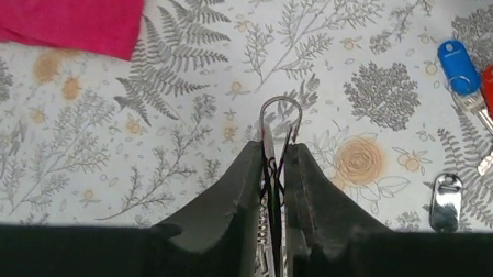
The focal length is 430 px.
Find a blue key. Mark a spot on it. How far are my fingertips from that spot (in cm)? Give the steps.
Where the fingertips would meet: at (270, 152), depth ≈ 14.9 cm
Blue key: at (460, 70), depth ≈ 34.5 cm
Ahead = object depth - fingertip depth = 34.5 - 14.9 = 19.6 cm
Right of the fingertips ≈ 14.9 cm
Down from the fingertips ≈ -4.1 cm
Total distance = √(ahead² + right² + down²) = √(19.6² + 14.9² + (-4.1)²) = 25.0 cm
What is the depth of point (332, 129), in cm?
36.8
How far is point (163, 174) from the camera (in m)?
0.393
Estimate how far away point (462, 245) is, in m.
0.033
